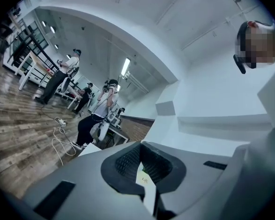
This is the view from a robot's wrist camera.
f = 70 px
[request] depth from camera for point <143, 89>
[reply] roughly 3.37 metres
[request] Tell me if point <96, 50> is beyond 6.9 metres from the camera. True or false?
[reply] false
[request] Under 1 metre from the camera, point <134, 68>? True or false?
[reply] false
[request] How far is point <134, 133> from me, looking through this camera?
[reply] roughly 2.04 metres
